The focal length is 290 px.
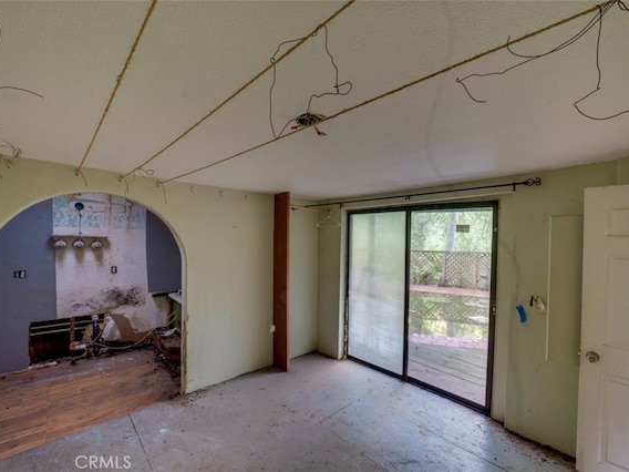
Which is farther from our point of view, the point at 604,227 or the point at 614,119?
the point at 604,227

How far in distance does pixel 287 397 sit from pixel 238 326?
104 cm

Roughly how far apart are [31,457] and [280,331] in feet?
7.70

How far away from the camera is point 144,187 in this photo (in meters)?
2.88

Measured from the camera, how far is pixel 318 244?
4.39m

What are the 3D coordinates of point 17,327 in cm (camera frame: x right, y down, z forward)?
(-417, 129, 412)

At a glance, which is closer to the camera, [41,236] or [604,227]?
[604,227]

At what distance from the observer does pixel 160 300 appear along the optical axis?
562 cm

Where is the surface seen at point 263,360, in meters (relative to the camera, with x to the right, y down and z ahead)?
(-0.68, 1.67, 3.83)

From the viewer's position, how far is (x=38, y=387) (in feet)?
11.8

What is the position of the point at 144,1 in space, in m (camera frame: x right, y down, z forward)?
(-0.41, -0.57, 0.71)

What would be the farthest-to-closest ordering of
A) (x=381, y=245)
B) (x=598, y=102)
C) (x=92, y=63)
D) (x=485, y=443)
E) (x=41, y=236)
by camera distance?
(x=41, y=236)
(x=381, y=245)
(x=485, y=443)
(x=598, y=102)
(x=92, y=63)

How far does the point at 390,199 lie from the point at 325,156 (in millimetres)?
1701

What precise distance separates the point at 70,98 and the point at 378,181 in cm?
232

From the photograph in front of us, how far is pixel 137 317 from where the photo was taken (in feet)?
17.5

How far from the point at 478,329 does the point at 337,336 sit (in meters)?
1.89

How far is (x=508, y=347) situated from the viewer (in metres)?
2.55

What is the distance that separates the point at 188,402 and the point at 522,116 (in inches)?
144

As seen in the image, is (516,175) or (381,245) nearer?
(516,175)

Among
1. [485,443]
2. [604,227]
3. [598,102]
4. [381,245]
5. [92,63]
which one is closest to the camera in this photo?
[92,63]

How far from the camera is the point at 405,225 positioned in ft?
11.3

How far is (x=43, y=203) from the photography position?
4465mm

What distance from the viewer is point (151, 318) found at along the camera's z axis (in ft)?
17.9
